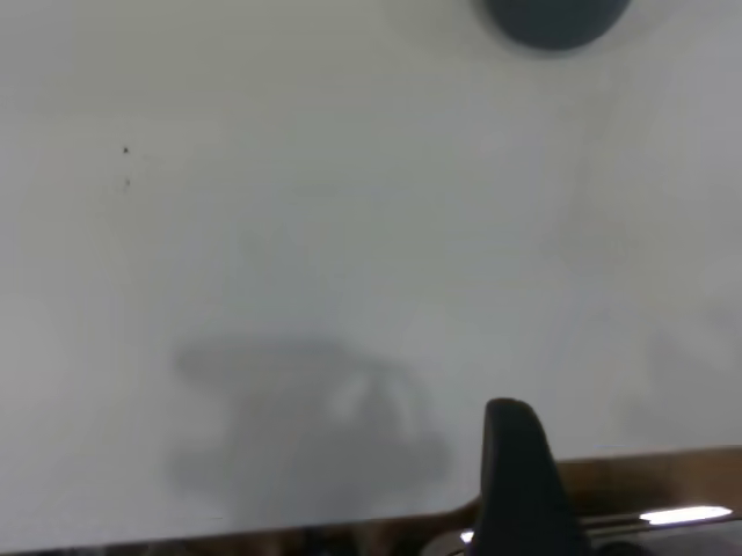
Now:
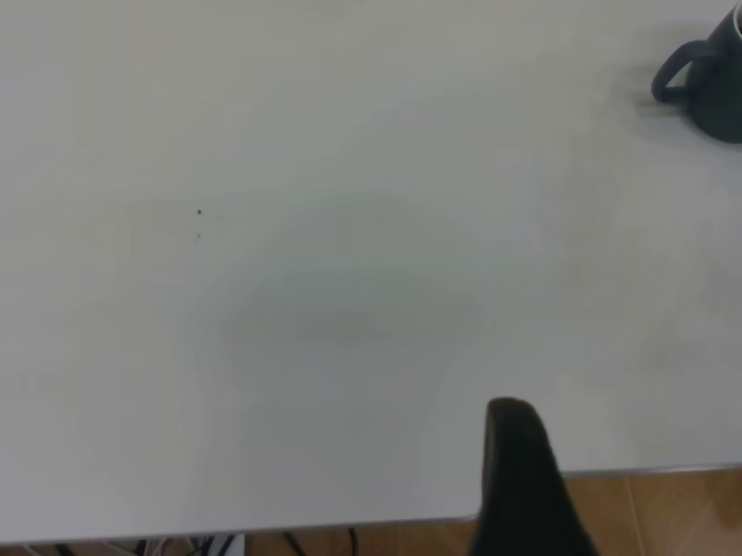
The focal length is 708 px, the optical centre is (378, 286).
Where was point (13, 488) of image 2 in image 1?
out of view
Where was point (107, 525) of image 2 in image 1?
[62, 530]
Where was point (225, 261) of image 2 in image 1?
[162, 218]
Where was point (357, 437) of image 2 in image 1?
[325, 428]
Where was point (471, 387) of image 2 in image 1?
[449, 369]
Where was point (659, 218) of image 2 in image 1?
[674, 154]
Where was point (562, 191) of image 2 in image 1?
[565, 119]
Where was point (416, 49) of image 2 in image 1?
out of view
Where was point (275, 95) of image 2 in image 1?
out of view
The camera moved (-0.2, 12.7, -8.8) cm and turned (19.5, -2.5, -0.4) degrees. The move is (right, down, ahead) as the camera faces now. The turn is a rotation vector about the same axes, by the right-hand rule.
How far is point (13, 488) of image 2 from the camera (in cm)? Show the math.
Same point in image 1: out of view, so can't triangulate
Depth by eye ≈ 45.4 cm
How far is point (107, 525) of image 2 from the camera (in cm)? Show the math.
Same point in image 1: (62, 530)
Lens distortion: small
Corrected for the turn = (62, 530) rotated by (-19.5, 2.5, 0.4) degrees = (36, 837)
Shift in y = 837 - 525 = 312 px
Pixels from centre = 837 - 286 = 551 px
Depth = (focal length × move down - pixels from centre × move ahead) / shift = (708 × 12.7 - 551 × (-8.8)) / 312 = (8991.6 - (-4848.8)) / 312 = 13840.4 / 312 = 44.4 cm
